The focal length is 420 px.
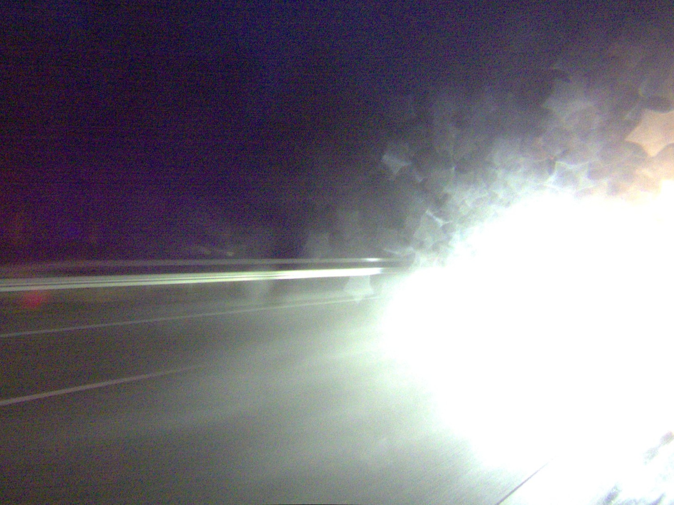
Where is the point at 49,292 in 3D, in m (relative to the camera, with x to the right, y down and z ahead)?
(-7.47, 1.00, 10.46)

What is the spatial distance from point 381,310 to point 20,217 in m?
21.9

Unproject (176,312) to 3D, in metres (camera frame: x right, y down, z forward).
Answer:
(-3.75, 1.36, 9.57)

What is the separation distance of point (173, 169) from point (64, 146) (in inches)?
245

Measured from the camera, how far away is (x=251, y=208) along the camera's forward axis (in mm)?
28831

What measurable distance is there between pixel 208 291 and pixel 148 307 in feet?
11.0

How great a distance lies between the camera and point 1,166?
21.8 m

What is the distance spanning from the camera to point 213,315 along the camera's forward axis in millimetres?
9286

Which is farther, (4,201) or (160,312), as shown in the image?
(4,201)

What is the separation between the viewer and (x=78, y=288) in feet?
34.7

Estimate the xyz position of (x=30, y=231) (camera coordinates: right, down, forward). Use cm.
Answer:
(-1561, -102, 2042)

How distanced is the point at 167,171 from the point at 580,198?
23336 mm

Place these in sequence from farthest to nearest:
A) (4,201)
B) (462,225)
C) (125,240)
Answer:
1. (462,225)
2. (125,240)
3. (4,201)

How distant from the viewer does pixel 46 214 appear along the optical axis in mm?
20708

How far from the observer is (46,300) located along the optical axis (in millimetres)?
10410

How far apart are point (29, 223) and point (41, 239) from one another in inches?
52.7

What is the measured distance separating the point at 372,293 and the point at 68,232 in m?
17.8

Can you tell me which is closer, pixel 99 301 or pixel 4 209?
pixel 99 301

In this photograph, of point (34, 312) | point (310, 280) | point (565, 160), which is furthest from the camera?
point (565, 160)

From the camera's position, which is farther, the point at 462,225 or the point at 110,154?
the point at 462,225

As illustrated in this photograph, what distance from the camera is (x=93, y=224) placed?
26987mm

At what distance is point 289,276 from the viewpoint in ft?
50.2

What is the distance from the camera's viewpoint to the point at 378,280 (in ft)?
62.8
